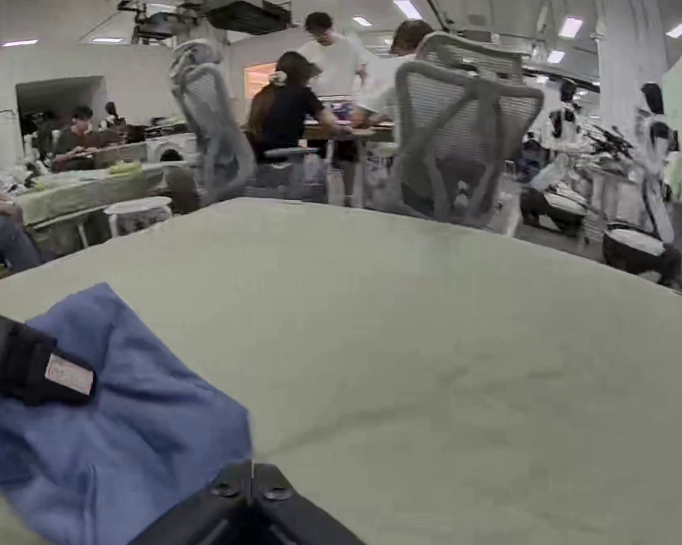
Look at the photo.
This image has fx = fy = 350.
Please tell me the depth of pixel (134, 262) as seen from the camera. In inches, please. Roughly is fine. Roughly 24 in.
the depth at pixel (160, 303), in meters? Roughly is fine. 0.45 m or so.
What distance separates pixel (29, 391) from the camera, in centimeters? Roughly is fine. Around 15 cm.
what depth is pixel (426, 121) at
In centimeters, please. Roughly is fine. Somewhere near 105 cm.
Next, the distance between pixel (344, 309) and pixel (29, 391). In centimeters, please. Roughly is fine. 38 cm
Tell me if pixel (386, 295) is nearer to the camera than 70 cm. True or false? true
